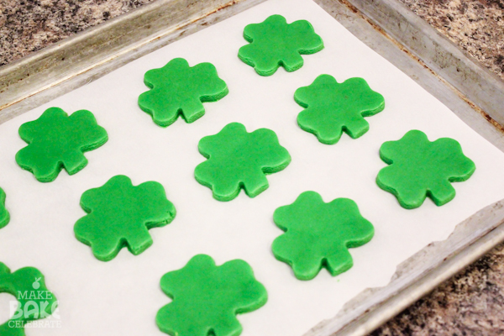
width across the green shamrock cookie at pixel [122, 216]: 6.8 centimeters
